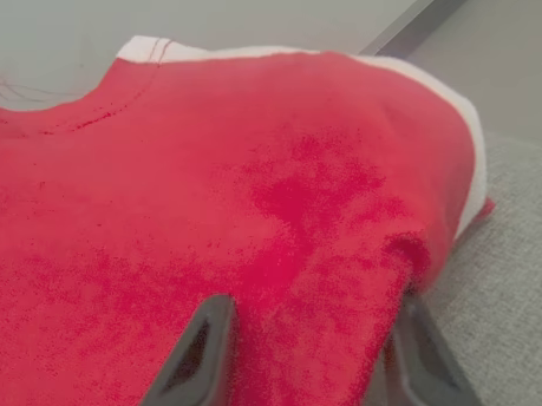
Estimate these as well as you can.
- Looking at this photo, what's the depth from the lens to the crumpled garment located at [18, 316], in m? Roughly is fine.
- 0.14 m
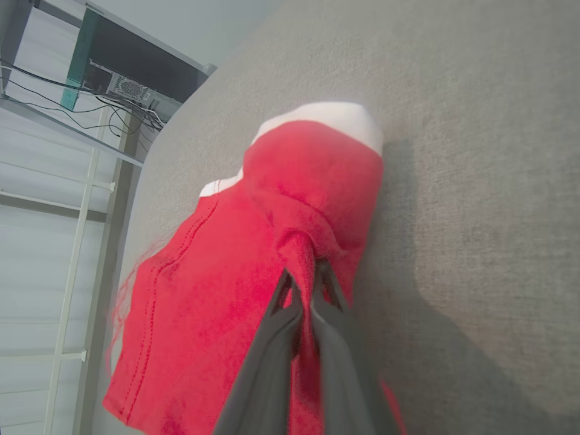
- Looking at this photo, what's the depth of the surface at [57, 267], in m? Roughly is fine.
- 1.69 m
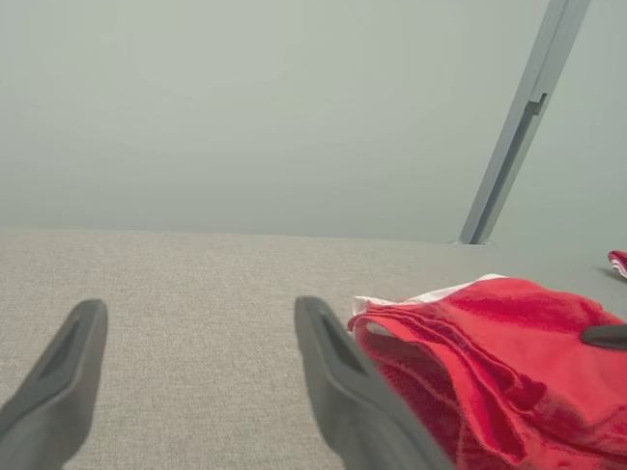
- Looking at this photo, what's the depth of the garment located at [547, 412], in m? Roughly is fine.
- 0.22 m
